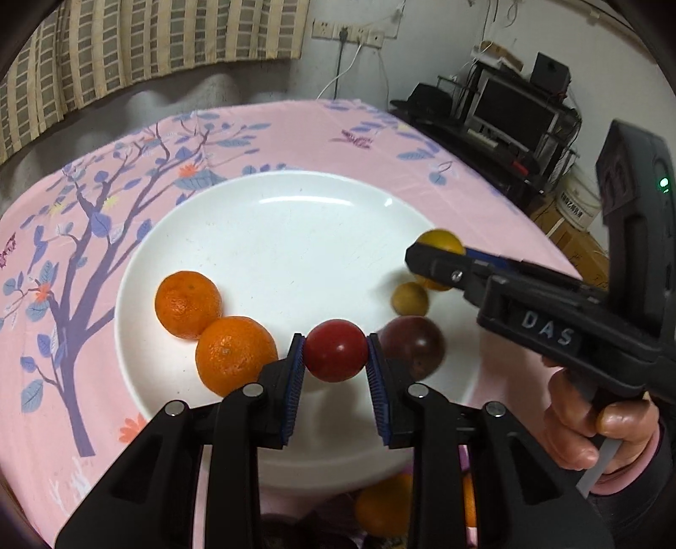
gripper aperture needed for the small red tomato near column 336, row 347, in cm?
The small red tomato near column 336, row 347: about 2.7 cm.
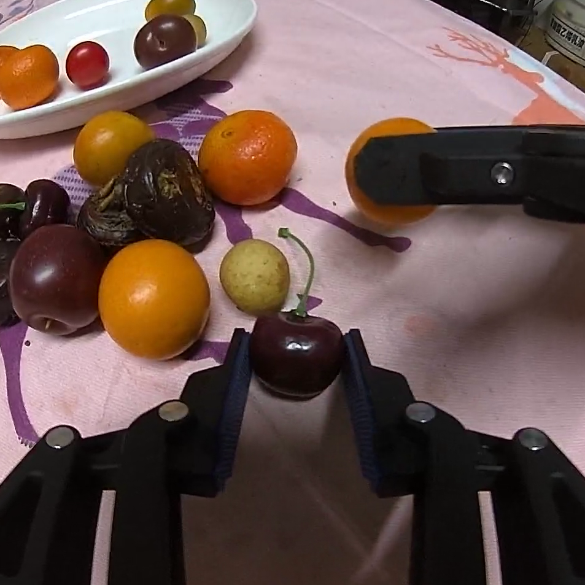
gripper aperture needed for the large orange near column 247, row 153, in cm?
The large orange near column 247, row 153: about 3.8 cm.
